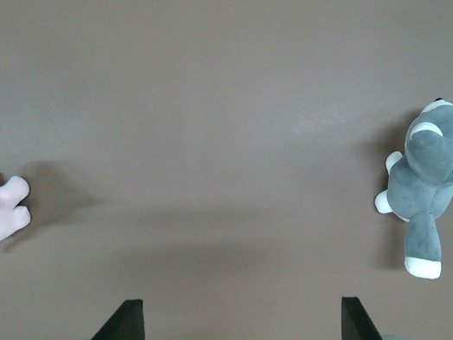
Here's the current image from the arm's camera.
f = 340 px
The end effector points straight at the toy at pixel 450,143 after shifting 26.5 cm to the right and 7.8 cm up.
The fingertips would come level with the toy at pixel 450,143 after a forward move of 29.6 cm.
